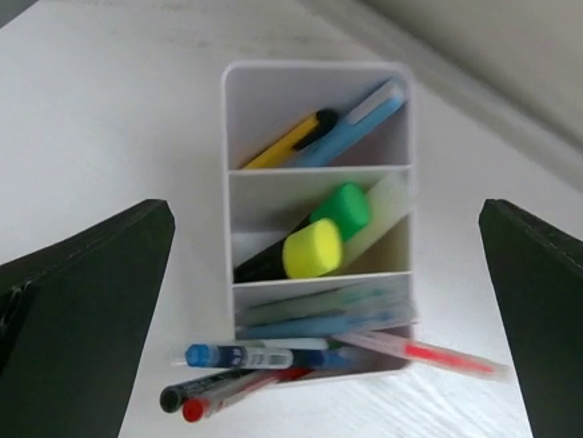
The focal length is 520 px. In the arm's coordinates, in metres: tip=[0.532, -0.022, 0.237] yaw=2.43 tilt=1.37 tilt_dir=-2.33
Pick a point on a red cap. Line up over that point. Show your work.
Red cap: at (195, 406)
Going straight down, the gripper lands at: (274, 303)
Error right in the picture ≈ -0.031 m
Error up in the picture ≈ -0.049 m
Picture right, in the arm's axes = (cos(yaw), sin(yaw)) = (cos(2.43), sin(2.43)) = (-0.757, 0.653)
Picture up, in the arm's axes = (-sin(yaw), cos(yaw)) = (-0.653, -0.757)
Move = error right × picture right + error up × picture up = -0.031 × (-0.757, 0.653) + (-0.049) × (-0.653, -0.757) = (0.055, 0.017) m
New position = tip + move = (0.532, -0.022) + (0.055, 0.017) = (0.587, -0.005) m
Length of the move = √(0.055² + 0.017²) = 0.058 m
Lined up before the move (within 0.02 m)? 0.058 ≥ 0.02, so no
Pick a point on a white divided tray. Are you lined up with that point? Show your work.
White divided tray: at (268, 95)
Going straight down, the gripper lands at: (274, 303)
Error right in the picture ≈ -0.012 m
Error up in the picture ≈ 0.102 m
Picture right, in the arm's axes = (cos(yaw), sin(yaw)) = (cos(2.43), sin(2.43)) = (-0.757, 0.653)
Picture up, in the arm's axes = (-sin(yaw), cos(yaw)) = (-0.653, -0.757)
Move = error right × picture right + error up × picture up = -0.012 × (-0.757, 0.653) + 0.102 × (-0.653, -0.757) = (-0.058, -0.085) m
New position = tip + move = (0.532, -0.022) + (-0.058, -0.085) = (0.474, -0.107) m
Length of the move = √((-0.058)² + (-0.085)²) = 0.103 m
Lined up (within 0.02 m)? 0.103 ≥ 0.02, so no
